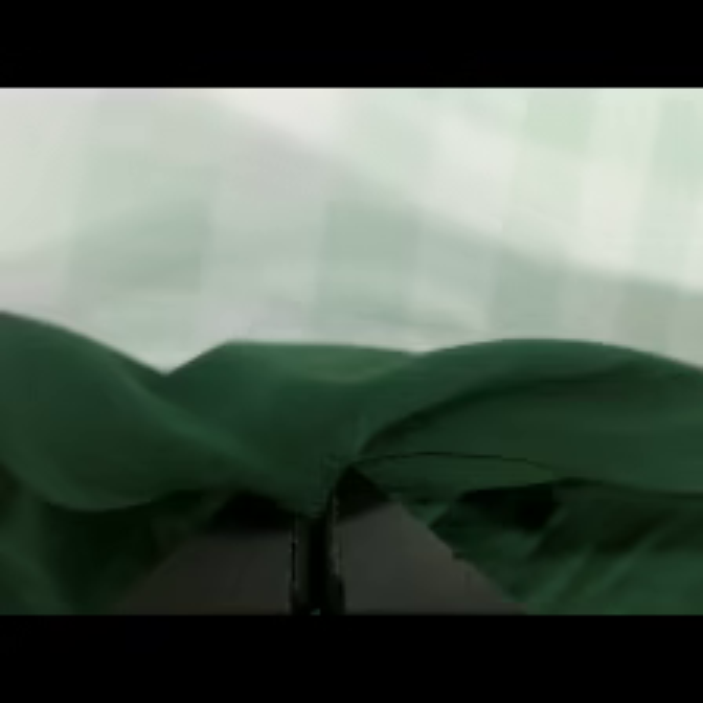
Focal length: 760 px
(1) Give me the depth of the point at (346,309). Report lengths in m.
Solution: about 0.25 m
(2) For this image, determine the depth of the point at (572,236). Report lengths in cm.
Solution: about 30 cm
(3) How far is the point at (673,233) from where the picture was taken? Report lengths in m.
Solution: about 0.34 m
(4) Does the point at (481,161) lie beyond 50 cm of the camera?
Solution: nope
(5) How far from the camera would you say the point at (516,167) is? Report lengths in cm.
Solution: about 28 cm
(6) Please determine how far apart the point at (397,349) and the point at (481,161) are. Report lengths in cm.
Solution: about 8 cm
